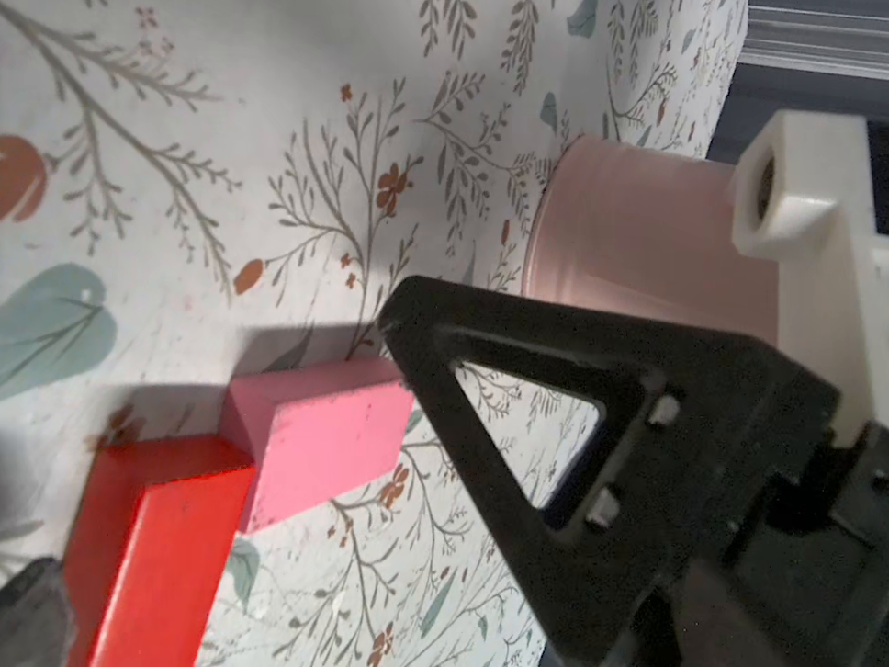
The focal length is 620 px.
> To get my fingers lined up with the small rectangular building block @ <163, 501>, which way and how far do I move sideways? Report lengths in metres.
0.037 m to the left.
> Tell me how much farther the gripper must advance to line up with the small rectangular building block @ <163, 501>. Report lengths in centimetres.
About 1.3 cm.
